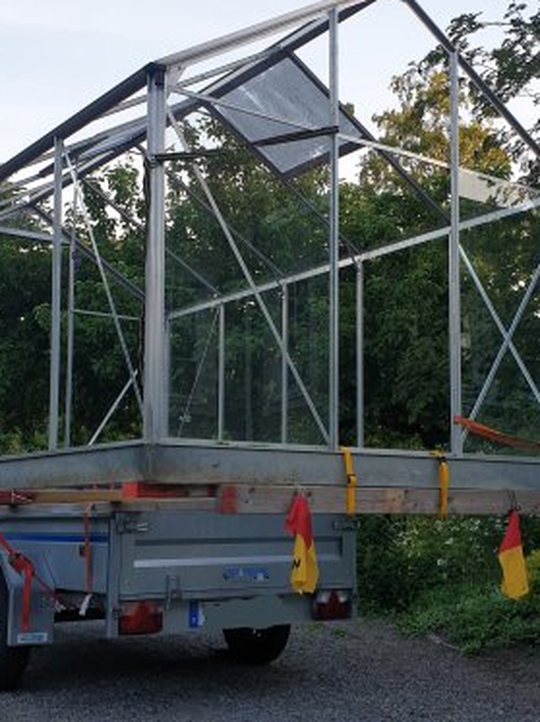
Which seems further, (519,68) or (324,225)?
(519,68)

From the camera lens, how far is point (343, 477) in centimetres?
645

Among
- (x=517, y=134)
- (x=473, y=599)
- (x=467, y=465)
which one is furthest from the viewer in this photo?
(x=473, y=599)

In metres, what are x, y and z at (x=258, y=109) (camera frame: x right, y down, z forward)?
(-0.07, -1.49, 7.02)

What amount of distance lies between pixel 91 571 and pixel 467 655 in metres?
3.52

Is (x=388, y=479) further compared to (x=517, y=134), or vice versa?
(x=517, y=134)

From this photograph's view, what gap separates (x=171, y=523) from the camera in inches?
269

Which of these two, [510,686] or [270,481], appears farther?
[510,686]

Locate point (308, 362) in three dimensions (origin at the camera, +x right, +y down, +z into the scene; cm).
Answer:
(23, 1, 700)

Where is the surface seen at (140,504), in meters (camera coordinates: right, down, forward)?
(-0.66, 0.73, 6.09)

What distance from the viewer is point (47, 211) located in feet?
30.5

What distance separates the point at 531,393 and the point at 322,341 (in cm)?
164

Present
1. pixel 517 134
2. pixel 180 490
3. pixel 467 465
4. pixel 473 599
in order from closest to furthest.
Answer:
pixel 180 490 < pixel 467 465 < pixel 517 134 < pixel 473 599

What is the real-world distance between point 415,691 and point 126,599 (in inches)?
84.6

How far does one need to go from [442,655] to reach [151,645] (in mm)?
2274

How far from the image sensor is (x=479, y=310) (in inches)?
307

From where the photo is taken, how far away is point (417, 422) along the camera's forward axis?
40.0 ft

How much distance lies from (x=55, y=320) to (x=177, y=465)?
1.49 meters

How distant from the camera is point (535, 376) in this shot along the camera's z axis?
7921 mm

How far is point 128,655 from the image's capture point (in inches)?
351

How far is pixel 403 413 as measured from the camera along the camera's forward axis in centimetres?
1225

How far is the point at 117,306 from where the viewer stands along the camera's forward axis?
10725 millimetres

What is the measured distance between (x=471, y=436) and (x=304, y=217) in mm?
1713
